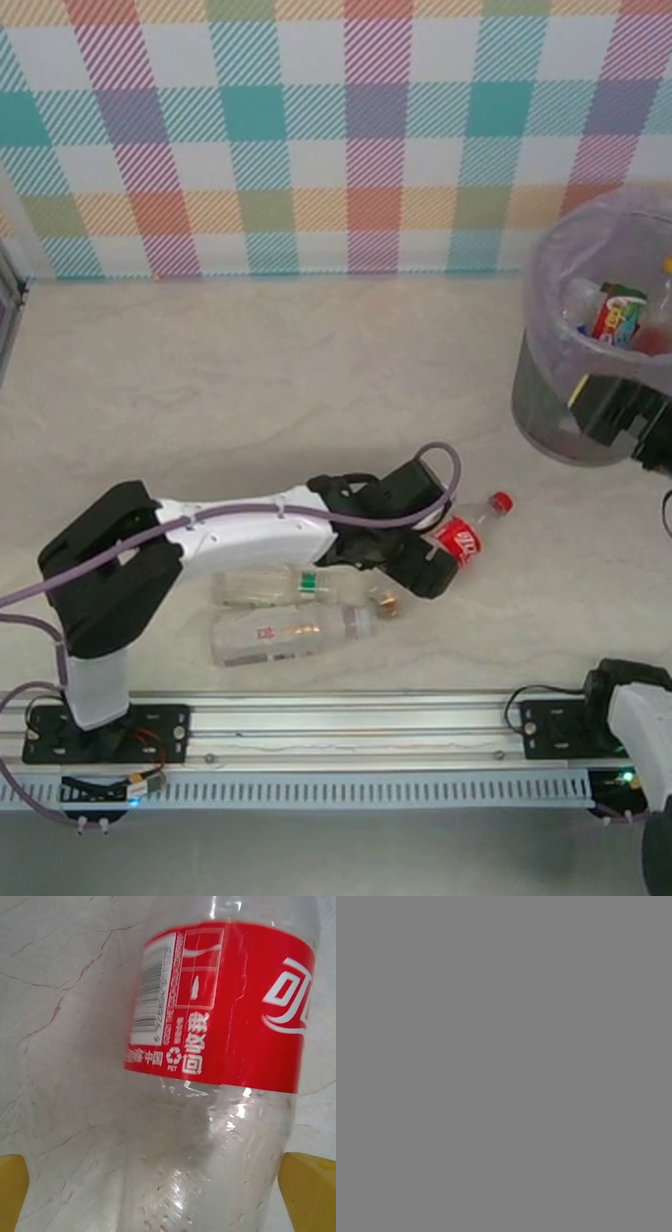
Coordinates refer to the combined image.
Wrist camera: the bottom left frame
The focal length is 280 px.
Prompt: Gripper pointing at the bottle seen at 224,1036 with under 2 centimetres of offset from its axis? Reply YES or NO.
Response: NO.

